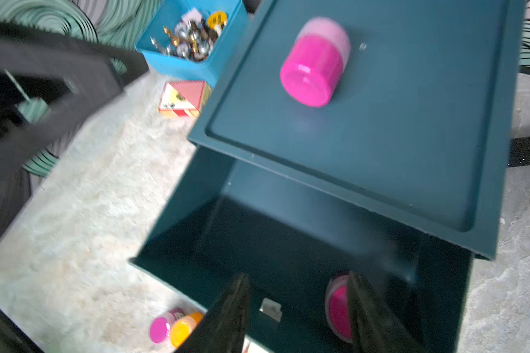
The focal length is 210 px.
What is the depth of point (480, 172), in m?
0.111
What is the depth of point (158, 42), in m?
0.458
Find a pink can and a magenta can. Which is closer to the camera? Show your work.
Pink can: pixel (314, 65), depth: about 11.7 cm
Magenta can: pixel (161, 325), depth: about 28.7 cm
Depths: 11.7 < 28.7
Closer to the camera: pink can
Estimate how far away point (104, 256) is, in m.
0.365
